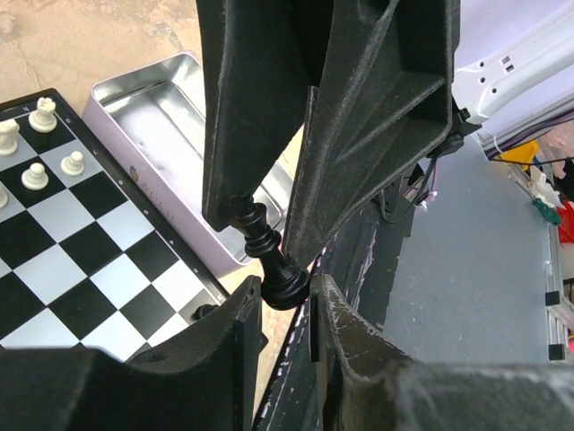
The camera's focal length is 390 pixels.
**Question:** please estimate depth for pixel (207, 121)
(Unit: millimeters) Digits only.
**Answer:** 137

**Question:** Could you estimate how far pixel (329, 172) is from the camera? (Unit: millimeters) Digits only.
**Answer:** 118

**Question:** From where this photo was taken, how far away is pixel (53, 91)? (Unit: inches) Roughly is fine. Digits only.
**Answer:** 13

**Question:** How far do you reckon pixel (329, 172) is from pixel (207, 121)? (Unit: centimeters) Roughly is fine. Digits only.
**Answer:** 5

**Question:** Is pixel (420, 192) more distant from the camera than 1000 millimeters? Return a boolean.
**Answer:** False

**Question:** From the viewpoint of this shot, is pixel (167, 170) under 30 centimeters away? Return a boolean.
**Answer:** False

